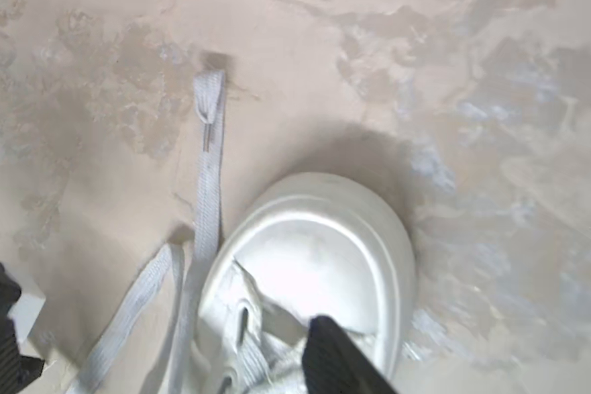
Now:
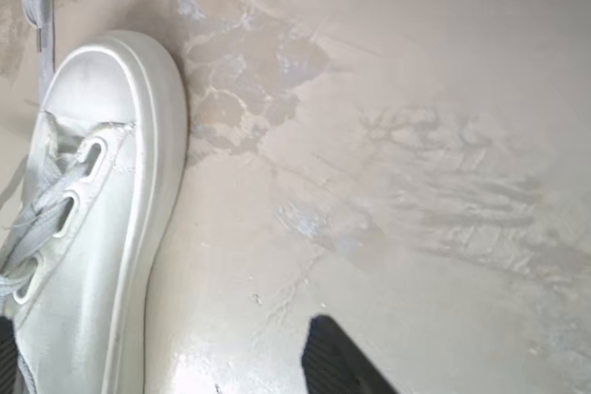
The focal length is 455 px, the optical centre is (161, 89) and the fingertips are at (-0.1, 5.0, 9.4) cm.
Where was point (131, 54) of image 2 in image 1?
[376, 240]
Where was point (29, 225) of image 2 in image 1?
out of view
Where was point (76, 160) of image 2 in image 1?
[291, 360]
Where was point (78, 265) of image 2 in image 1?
out of view
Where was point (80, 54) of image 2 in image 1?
[303, 221]
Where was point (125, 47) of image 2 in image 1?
[369, 228]
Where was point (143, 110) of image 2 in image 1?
[387, 318]
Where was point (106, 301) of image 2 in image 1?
out of view
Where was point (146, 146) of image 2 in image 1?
[383, 359]
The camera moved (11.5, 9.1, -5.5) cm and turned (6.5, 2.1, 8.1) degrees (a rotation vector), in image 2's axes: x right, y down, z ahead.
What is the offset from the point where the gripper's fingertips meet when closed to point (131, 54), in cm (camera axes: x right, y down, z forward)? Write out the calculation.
Match in image 1: (376, 240)
Lens distortion: small
Without the rotation = (376, 240) rotated by (-6.5, -2.1, -8.1) degrees = (387, 264)
Disparity in x = 387 − 131 = 256 px
Pixels from centre = 387 − 161 = 226 px
Depth = (focal length × move right − pixels from centre × move ahead) ÷ disparity = (455 × 11.5 − 226 × (-5.5)) ÷ 256 = (5232.5 − (-1243)) ÷ 256 = 6475.5 ÷ 256 = 25.3 cm
Right of the camera ≈ -1.6 cm
Down from the camera ≈ -1.8 cm
Offset = (right, down, depth) − fingertips = (-1.6, -1.8, 25.3) − (-0.1, 5.0, 9.4) = (-1.5, -6.8, 15.9) cm
Between the fingers? no
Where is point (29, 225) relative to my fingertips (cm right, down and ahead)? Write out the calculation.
Match in image 1: out of view, so can't triangulate
Estimated depth ≈ 23.9 cm
Right of the camera ≈ -6.9 cm
Down from the camera ≈ 6.7 cm
Offset = (right, down, depth) − fingertips = (-6.9, 6.7, 23.9) − (-0.1, 5.0, 9.4) = (-6.8, 1.7, 14.5) cm
Between the fingers? no
